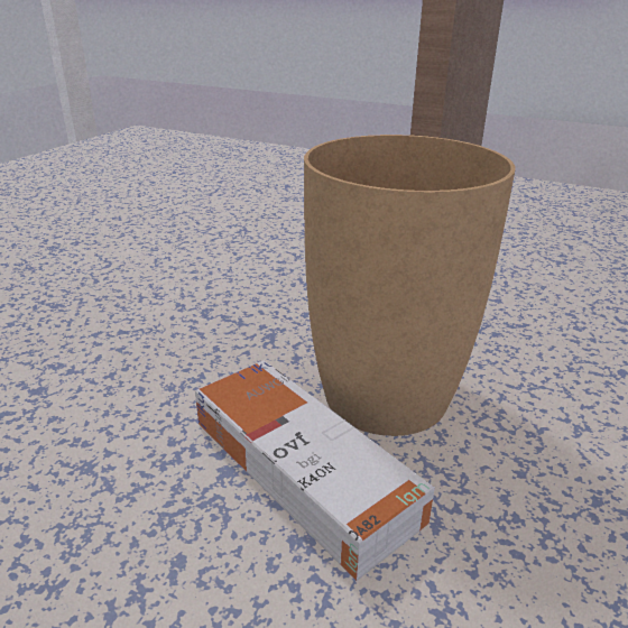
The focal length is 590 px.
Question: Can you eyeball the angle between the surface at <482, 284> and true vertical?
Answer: 3 deg.

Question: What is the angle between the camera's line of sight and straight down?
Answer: 60 deg.

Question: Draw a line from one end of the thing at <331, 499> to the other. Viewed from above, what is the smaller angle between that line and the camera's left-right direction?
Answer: 50 deg.

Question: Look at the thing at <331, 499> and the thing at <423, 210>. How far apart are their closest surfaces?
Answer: 1.2 centimeters.

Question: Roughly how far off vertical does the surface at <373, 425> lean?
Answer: 13 deg.

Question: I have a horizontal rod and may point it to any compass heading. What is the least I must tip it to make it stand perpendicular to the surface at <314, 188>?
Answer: 0 deg.

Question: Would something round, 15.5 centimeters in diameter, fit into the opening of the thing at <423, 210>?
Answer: No.

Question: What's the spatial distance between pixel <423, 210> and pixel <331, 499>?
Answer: 11.9 centimeters.

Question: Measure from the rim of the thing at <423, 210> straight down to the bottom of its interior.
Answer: 13.0 centimeters.

